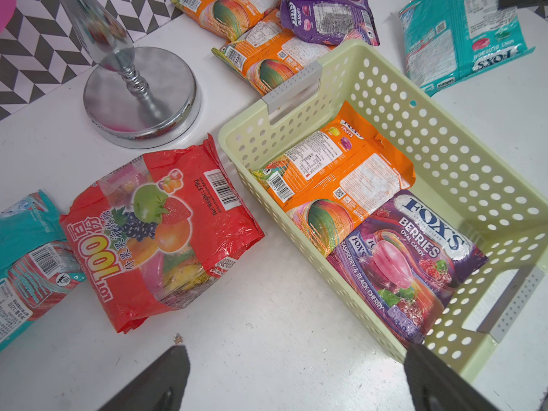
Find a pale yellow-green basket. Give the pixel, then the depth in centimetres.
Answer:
<506, 170>, 22.0 cm
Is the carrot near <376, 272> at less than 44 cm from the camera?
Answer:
This image doesn't seem to have a carrot in it.
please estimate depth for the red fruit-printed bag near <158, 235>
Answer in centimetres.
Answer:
23.0 cm, roughly.
